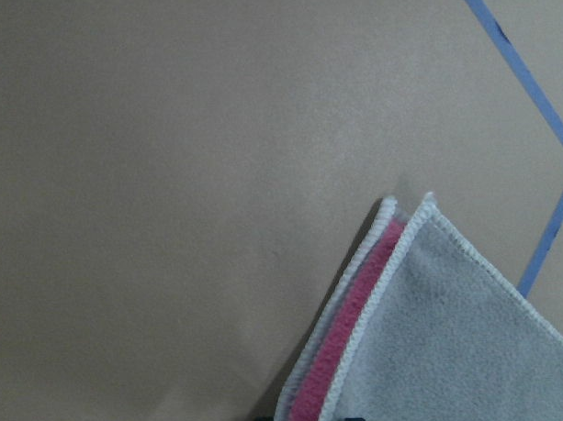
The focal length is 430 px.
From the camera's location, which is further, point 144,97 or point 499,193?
point 499,193

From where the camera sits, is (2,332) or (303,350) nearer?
(2,332)

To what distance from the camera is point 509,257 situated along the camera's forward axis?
0.719ft

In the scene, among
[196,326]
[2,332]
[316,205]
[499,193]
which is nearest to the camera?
[2,332]

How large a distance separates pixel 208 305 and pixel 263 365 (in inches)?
1.25

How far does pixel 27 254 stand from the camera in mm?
126

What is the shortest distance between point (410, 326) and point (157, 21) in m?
0.156

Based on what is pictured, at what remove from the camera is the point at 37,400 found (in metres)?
0.127

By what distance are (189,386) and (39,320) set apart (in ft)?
0.174

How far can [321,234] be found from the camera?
6.72 inches

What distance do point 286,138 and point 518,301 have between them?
148mm

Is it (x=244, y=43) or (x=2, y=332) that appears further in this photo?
(x=244, y=43)

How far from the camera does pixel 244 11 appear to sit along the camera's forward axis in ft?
0.517

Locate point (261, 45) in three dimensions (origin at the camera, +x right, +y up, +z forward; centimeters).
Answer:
(-0.8, 6.2, 16.0)

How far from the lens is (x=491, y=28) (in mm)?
218

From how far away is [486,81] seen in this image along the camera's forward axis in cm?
21.5

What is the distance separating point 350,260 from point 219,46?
98 mm

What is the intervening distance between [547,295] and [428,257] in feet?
0.313

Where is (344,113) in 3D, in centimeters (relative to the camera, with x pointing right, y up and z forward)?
(2.6, 4.0, 17.6)

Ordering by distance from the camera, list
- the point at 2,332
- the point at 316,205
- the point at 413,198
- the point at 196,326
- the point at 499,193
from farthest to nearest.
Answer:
the point at 499,193
the point at 413,198
the point at 316,205
the point at 196,326
the point at 2,332

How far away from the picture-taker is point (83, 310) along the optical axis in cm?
13.3

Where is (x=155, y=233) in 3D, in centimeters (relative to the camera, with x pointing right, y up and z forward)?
(-4.2, -0.8, 14.3)

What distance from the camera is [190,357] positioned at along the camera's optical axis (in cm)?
14.7
